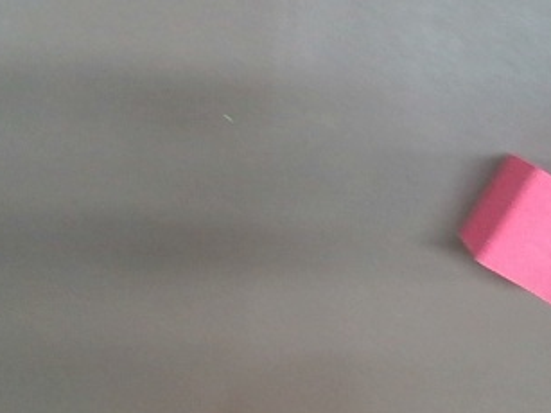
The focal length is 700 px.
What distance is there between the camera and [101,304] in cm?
45.0

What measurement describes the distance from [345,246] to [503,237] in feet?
0.336

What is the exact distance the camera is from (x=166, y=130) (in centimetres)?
42.4

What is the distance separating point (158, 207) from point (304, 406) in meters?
0.160

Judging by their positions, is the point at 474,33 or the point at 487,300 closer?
the point at 474,33

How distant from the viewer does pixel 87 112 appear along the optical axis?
16.72 inches

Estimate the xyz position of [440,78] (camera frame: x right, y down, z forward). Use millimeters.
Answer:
(98, -76, 405)

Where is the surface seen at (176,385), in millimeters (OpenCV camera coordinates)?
(-64, 116, 458)

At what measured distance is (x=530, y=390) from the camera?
1.449 feet

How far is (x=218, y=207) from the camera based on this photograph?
0.431 meters

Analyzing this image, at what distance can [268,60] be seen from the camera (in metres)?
0.410

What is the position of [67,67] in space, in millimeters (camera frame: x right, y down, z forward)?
(-123, -83, 420)

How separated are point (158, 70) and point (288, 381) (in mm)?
212

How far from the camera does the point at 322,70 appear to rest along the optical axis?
0.409 metres

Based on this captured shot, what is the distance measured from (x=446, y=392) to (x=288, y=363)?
10.5 centimetres

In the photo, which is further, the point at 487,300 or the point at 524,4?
the point at 487,300

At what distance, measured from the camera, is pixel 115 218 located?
1.435 ft

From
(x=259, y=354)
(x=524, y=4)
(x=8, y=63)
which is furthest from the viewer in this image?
(x=259, y=354)

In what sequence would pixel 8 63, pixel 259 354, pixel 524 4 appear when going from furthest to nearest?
1. pixel 259 354
2. pixel 8 63
3. pixel 524 4

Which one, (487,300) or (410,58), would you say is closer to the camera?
(410,58)

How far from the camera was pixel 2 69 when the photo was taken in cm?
42.3

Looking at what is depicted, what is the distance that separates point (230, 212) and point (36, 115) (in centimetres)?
13.0

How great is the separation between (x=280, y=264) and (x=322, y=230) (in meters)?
0.034
